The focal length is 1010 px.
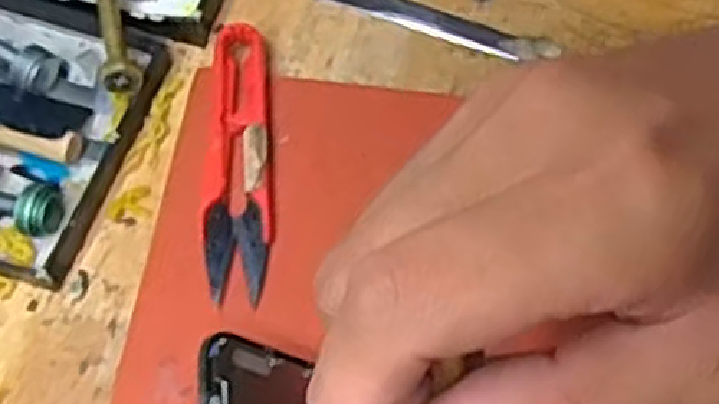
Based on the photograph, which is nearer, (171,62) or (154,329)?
(154,329)

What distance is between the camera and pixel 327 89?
0.364 m

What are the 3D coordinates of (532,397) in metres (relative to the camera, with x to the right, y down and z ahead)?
(0.034, 0.038, 0.194)

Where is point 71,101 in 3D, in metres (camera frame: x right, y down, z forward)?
(-0.103, -0.036, 0.367)

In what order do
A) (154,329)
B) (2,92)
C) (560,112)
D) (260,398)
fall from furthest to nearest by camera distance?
(2,92) → (154,329) → (260,398) → (560,112)

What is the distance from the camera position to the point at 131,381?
0.318m

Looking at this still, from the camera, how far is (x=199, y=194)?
344mm

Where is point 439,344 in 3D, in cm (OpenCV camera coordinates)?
(1.3, 2.4, 16.6)

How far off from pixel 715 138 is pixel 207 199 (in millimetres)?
201

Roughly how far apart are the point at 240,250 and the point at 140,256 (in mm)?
37

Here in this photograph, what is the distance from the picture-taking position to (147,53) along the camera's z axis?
0.375 metres

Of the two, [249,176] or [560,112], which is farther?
[249,176]

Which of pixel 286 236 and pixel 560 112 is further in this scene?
pixel 286 236

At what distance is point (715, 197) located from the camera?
0.167m

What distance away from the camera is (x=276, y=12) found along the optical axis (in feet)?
1.264

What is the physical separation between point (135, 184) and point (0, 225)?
0.154ft

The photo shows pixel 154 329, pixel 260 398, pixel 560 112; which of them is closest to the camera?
pixel 560 112

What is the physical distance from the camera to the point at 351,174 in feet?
1.141

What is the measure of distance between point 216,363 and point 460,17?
180 mm

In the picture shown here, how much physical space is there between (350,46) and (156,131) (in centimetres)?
7.7

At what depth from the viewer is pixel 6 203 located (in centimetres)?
34.2

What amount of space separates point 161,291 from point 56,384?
0.148 ft

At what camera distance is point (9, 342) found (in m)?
0.332
